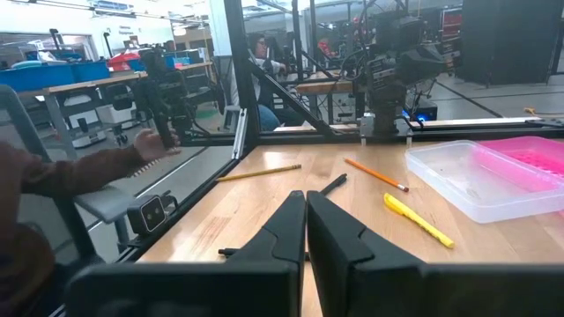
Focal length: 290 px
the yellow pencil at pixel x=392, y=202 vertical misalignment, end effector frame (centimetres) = down 16.4
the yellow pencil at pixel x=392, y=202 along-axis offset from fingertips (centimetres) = 28.7
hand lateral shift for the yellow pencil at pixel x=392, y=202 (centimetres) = right 15.9
